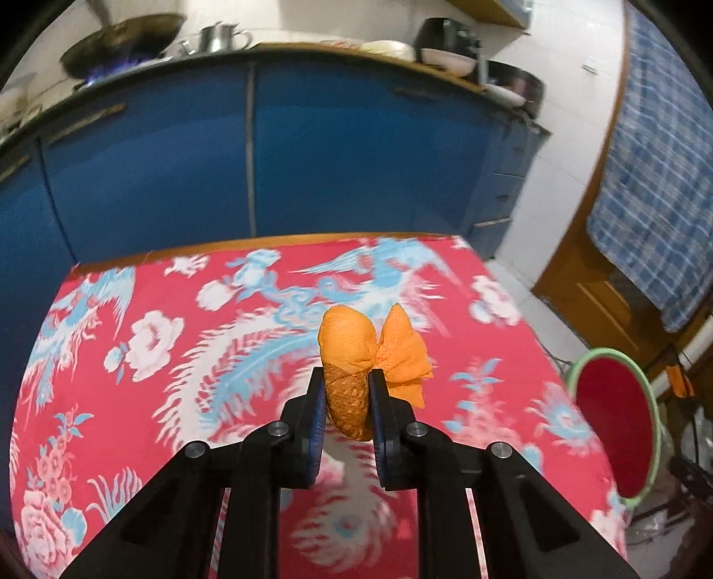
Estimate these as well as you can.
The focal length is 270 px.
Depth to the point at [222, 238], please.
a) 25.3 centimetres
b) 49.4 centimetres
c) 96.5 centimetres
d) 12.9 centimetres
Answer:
b)
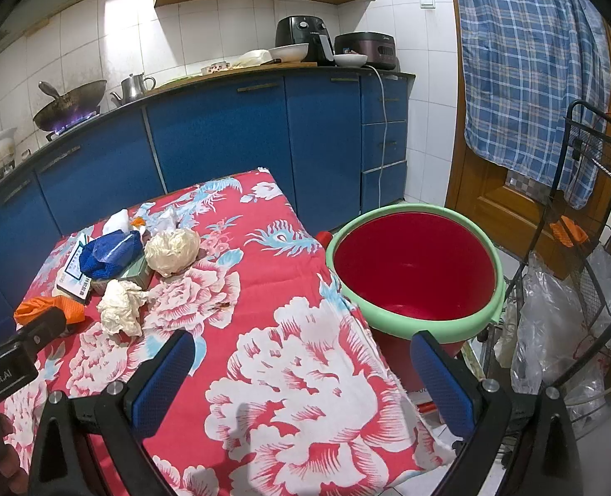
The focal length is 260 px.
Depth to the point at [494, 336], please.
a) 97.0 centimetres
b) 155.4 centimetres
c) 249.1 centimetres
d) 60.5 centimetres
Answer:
d)
